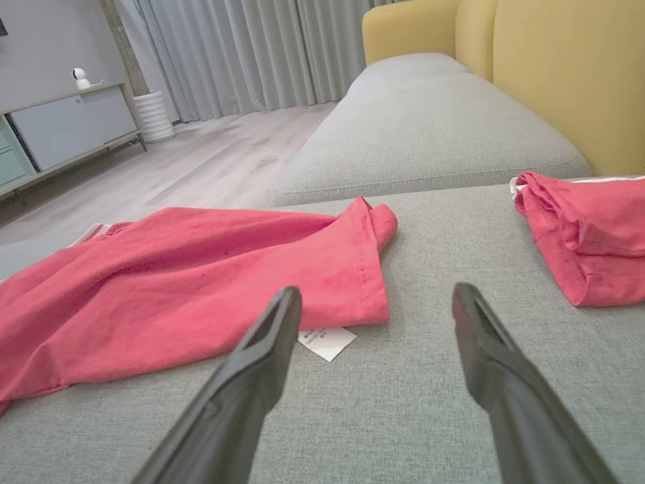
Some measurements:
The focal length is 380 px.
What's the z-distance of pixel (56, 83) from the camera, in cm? 279.4 centimetres
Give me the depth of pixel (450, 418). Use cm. 17.6 centimetres
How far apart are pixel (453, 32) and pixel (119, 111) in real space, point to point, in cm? 236.4 centimetres
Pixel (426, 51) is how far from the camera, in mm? 2546 millimetres
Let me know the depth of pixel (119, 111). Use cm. 287.2 centimetres
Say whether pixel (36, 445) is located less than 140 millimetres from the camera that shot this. No
